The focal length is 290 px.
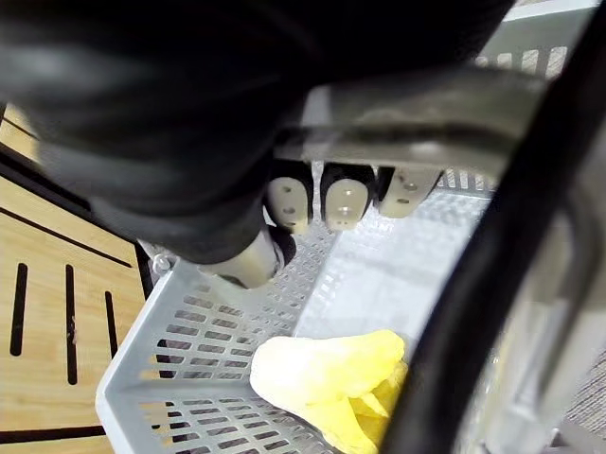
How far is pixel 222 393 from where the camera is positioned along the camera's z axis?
274 millimetres

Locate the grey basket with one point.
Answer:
(185, 351)

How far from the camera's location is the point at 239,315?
0.968 feet

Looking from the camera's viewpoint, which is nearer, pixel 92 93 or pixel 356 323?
pixel 92 93

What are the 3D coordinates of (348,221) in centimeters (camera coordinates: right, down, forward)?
(2.0, -0.6, 10.4)

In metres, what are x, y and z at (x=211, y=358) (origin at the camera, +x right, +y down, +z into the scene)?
(-0.081, 0.118, 0.278)

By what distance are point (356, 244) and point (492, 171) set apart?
0.314 m

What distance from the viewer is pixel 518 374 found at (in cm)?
6.0

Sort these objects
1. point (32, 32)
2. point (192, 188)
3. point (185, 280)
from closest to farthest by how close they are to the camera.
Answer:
1. point (32, 32)
2. point (192, 188)
3. point (185, 280)

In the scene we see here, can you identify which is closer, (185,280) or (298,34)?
(298,34)

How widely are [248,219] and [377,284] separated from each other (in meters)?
0.285

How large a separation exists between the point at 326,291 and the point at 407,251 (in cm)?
11.2

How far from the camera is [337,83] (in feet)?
0.201

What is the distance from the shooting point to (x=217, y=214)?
7.0 centimetres

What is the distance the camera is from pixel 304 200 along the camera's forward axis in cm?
9.5

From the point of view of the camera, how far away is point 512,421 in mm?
68

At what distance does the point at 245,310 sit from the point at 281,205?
0.739ft

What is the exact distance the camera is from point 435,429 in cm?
5.2
